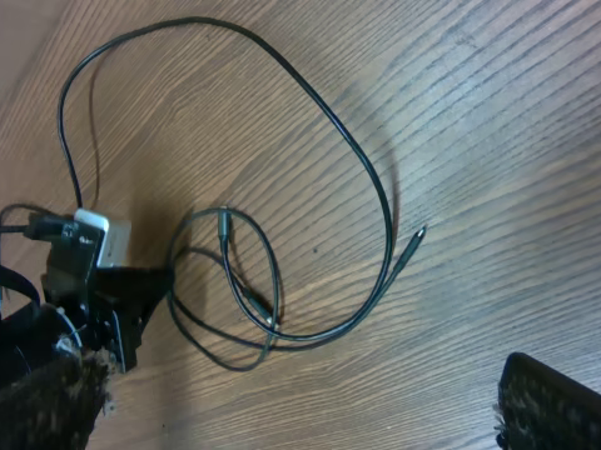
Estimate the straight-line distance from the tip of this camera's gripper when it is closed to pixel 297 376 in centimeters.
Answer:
31.0

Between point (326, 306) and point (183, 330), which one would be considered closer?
point (326, 306)

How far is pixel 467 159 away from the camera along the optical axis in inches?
11.03

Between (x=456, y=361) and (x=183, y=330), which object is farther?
(x=183, y=330)

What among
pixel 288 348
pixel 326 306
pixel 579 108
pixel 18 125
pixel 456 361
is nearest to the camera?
pixel 579 108

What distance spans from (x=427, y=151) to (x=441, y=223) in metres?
0.053

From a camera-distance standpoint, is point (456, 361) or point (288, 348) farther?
point (288, 348)

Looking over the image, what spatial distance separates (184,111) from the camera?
38.4cm

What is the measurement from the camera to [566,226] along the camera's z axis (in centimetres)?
26.1

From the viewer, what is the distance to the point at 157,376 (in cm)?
47.8

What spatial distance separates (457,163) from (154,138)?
11.32 inches

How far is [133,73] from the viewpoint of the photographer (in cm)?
40.4

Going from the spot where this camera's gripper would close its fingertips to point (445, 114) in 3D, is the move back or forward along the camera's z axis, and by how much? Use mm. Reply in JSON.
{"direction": "forward", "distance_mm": 186}

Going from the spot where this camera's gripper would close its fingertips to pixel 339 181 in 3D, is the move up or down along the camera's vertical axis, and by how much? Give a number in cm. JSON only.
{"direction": "up", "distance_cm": 6.9}

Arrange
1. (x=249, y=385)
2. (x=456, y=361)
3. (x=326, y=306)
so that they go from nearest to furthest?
(x=456, y=361) < (x=326, y=306) < (x=249, y=385)

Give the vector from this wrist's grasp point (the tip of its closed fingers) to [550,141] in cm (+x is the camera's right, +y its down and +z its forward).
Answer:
(15.9, -8.8, 16.1)

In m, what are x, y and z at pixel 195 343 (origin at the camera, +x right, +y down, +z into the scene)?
(-0.112, 0.127, 0.437)

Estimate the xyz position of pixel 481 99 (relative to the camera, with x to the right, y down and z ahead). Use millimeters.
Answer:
(122, -85, 269)

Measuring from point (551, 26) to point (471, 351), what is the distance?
0.750ft

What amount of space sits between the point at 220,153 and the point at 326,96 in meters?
0.114

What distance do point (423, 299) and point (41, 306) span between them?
289mm

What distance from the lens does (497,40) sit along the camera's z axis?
0.258m

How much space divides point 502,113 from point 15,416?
0.945ft

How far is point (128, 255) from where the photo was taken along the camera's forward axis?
45.9 cm

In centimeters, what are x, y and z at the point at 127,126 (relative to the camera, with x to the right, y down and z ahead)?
(-17.9, -10.2, 42.2)

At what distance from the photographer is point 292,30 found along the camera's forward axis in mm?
320

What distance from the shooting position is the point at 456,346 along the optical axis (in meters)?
0.310
